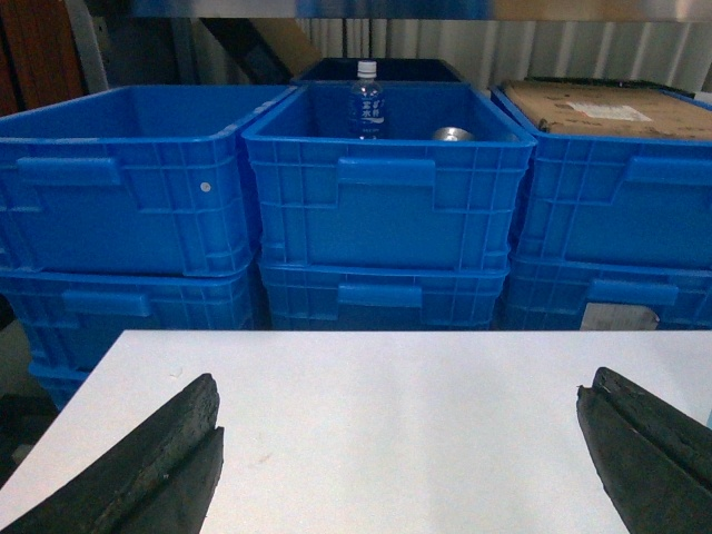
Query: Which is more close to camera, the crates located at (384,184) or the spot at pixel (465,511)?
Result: Should be the spot at pixel (465,511).
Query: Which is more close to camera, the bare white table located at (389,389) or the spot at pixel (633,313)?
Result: Should be the bare white table located at (389,389).
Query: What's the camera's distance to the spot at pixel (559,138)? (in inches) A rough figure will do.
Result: 19 in.
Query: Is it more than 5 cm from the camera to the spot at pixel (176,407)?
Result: yes
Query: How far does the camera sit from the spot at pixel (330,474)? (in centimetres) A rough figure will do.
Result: It's 36 cm away.
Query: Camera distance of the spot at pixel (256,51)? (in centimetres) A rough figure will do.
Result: Maybe 120 cm.
